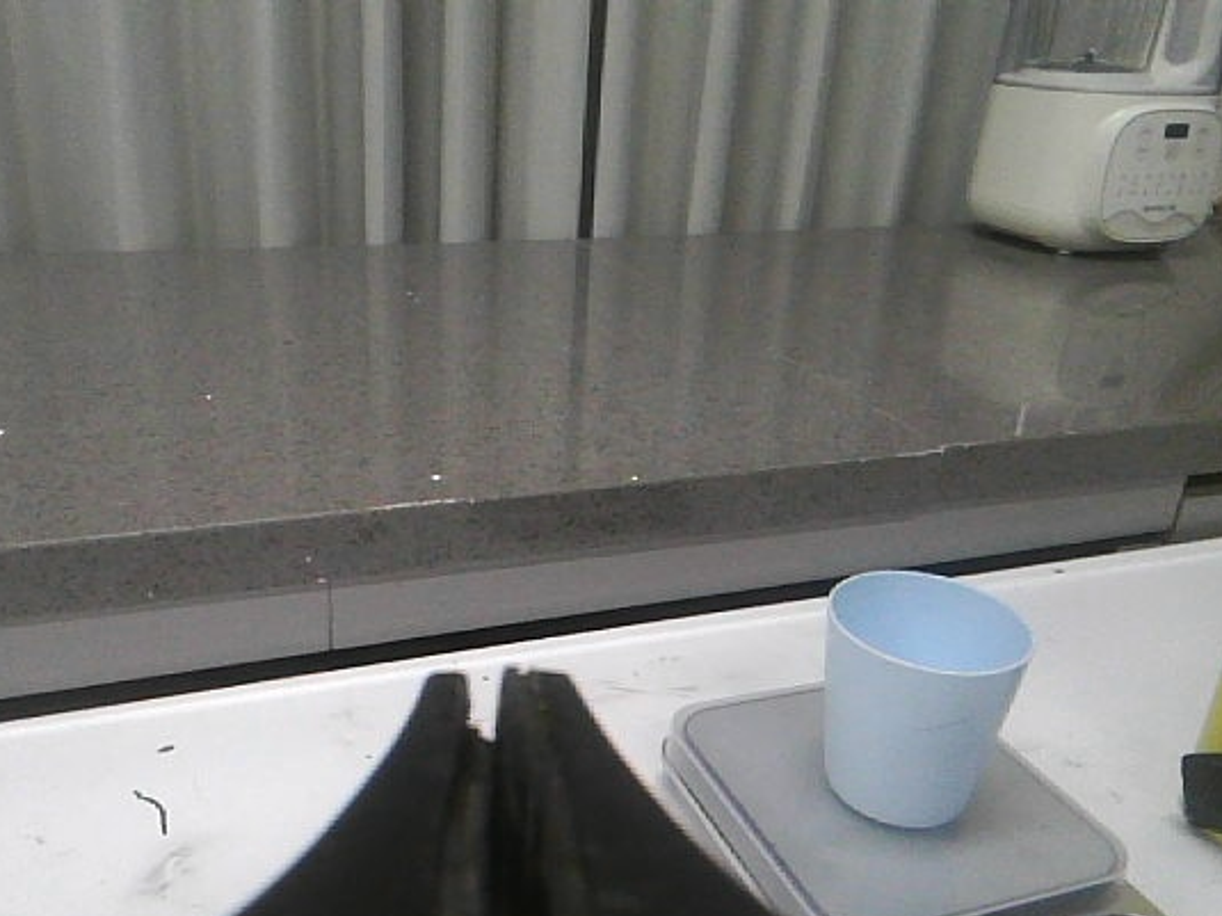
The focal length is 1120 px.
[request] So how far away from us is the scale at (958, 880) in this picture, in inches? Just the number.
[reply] 16.9
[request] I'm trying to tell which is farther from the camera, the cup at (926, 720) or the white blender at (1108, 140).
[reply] white blender
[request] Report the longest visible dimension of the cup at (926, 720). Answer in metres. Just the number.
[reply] 0.102
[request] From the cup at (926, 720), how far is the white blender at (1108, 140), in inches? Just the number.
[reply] 36.7
